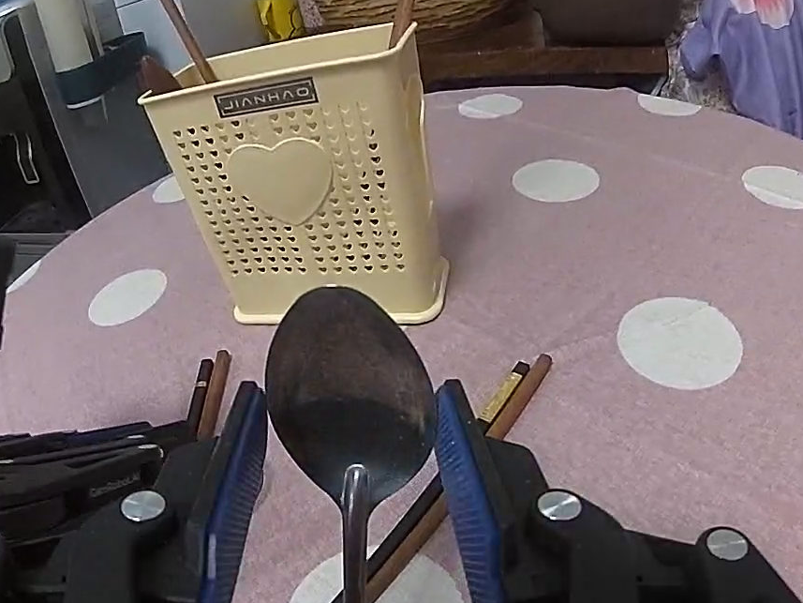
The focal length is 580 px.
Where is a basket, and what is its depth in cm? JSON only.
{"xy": [301, 158], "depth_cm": 28.0}
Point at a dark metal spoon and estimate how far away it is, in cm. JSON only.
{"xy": [348, 383], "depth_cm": 12.5}
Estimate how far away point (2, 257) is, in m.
0.164
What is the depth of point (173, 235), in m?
0.495
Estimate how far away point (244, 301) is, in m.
0.354
